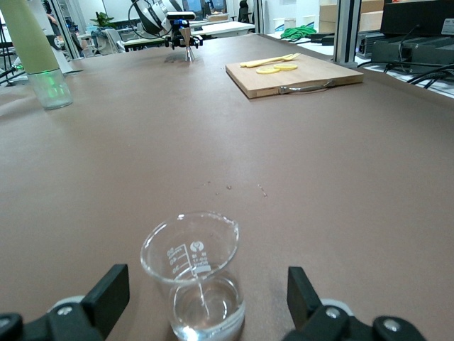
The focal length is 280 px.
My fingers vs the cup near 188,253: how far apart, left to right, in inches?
0.7 in to the left

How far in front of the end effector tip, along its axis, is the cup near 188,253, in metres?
0.025 m

